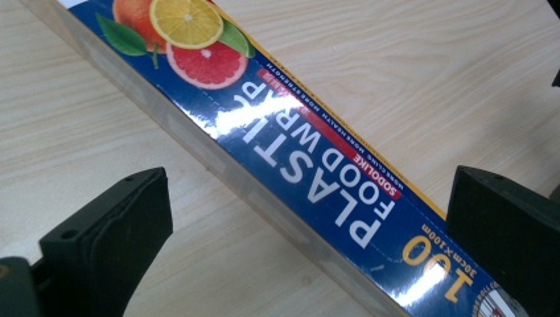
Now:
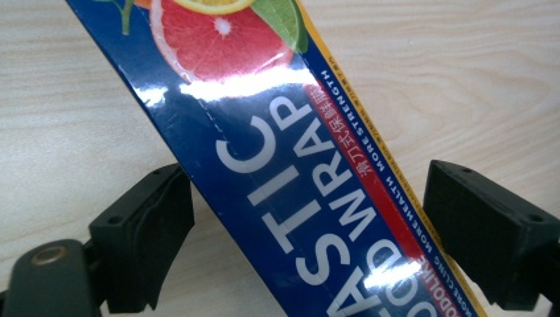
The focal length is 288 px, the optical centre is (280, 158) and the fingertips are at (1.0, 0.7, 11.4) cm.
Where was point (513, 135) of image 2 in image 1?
[431, 96]
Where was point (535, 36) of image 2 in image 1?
[426, 25]
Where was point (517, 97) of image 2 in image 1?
[426, 69]
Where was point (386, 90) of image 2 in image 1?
[325, 84]
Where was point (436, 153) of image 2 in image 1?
[375, 120]
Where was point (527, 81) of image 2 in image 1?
[430, 56]
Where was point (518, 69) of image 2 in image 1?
[420, 50]
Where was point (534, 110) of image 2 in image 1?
[442, 75]
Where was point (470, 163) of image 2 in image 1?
[404, 122]
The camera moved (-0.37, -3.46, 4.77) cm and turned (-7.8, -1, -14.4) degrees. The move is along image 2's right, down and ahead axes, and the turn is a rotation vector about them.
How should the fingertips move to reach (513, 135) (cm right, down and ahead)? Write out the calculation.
In image 1: (431, 96)
Lens distortion: small
With the camera's turn undone = (431, 96) rotated by (7.8, 1, 14.4) degrees = (458, 96)
Parallax in x = 458 - 513 = -55 px
Pixels from centre = 458 - 280 = 178 px
Depth = (focal length * move right - pixels from centre * move ahead) / parallax = (288 * (-0.37) - 178 * 4.77) / (-55) = (-106.56 - 849.06) / (-55) = -955.62 / (-55) = 17.4 cm
Right of the camera: about 14.3 cm
Down from the camera: about -1.4 cm
Offset = (right, down, depth) - fingertips = (14.3, -1.4, 17.4) - (1.0, 0.7, 11.4) = (13.3, -2.1, 6.0) cm
If I closed now, would that point be between the fingertips? no
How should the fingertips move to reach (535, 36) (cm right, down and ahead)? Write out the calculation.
In image 1: (426, 25)
Lens distortion: small
With the camera's turn undone = (426, 25) rotated by (7.8, 1, 14.4) degrees = (478, 19)
Parallax in x = 478 - 535 = -57 px
Pixels from centre = 478 - 280 = 198 px
Depth = (focal length * move right - pixels from centre * move ahead) / parallax = (288 * (-0.37) - 198 * 4.77) / (-57) = (-106.56 - 944.46) / (-57) = -1051.02 / (-57) = 18.4 cm
Right of the camera: about 16.5 cm
Down from the camera: about -7.9 cm
Offset = (right, down, depth) - fingertips = (16.5, -7.9, 18.4) - (1.0, 0.7, 11.4) = (15.5, -8.6, 7.0) cm
If I closed now, would that point be between the fingertips? no
